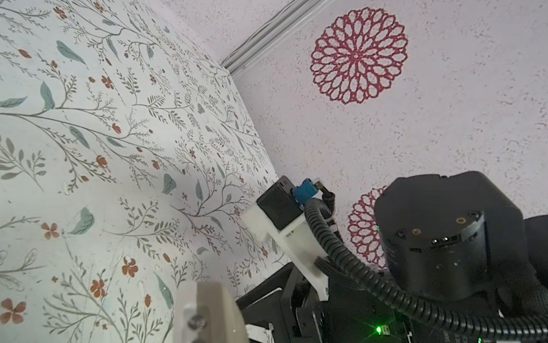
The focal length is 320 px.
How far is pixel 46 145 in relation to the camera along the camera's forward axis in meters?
0.22

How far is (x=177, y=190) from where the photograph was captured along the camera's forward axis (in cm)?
35.5

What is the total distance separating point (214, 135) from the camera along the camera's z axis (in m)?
0.54

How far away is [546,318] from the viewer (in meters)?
0.20

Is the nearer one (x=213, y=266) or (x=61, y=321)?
(x=61, y=321)

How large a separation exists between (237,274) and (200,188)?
0.11 meters

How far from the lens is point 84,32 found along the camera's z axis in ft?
1.11

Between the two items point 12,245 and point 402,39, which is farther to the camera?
point 402,39

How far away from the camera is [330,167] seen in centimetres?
80.4

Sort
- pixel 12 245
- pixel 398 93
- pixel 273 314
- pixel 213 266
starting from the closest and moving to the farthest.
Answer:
pixel 12 245, pixel 273 314, pixel 213 266, pixel 398 93

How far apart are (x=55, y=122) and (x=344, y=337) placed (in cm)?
28.3

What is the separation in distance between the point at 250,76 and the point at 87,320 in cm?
78.6

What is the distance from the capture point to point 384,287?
19.3 centimetres

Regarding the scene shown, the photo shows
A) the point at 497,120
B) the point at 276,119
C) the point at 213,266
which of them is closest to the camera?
the point at 213,266

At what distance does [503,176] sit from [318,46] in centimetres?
46.5

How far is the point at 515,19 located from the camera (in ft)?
2.32

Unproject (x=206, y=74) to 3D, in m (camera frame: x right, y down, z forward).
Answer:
(-0.146, -0.189, 0.661)

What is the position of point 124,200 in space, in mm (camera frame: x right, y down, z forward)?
(-136, 25, 269)

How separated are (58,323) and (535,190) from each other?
2.566ft

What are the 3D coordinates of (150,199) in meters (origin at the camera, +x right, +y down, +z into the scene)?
(-0.126, 0.026, 0.303)

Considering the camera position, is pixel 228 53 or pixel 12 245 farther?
pixel 228 53

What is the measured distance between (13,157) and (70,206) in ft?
0.16

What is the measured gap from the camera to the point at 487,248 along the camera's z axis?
8.08 inches
